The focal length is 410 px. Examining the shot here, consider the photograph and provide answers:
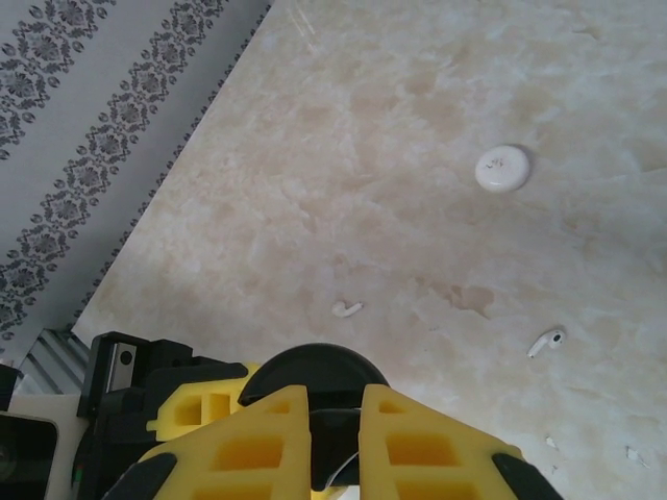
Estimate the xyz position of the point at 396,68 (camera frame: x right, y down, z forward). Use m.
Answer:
(0.081, -0.240, 0.525)

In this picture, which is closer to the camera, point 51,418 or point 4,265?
point 51,418

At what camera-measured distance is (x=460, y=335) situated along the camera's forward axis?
37.1cm

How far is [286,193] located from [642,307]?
38.9 cm

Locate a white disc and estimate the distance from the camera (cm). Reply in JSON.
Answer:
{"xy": [502, 169], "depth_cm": 38.9}

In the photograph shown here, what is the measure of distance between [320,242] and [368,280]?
80mm

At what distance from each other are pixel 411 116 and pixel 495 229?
0.181m

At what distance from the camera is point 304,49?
0.624 meters

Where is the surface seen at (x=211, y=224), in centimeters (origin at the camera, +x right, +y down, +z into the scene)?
(-17.0, -4.2, 56.9)

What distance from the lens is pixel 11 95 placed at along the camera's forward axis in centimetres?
52.6

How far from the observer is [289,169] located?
542 millimetres

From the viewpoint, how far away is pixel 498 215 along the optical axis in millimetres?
396

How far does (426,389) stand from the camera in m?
0.366

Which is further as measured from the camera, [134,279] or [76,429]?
[134,279]

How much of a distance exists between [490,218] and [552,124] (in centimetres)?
11.5

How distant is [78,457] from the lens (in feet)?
0.496

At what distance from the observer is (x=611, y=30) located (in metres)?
0.414

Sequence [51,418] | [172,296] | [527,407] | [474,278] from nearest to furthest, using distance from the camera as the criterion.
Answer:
1. [51,418]
2. [527,407]
3. [474,278]
4. [172,296]
